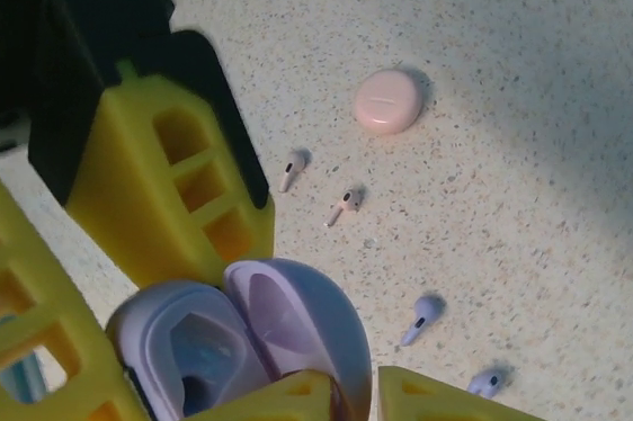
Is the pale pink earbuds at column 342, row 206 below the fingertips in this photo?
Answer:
no
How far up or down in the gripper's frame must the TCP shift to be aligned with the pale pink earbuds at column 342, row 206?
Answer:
down by 54 mm
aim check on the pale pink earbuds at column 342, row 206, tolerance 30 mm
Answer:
no
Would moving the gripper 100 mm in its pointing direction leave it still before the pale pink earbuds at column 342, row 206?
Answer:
yes
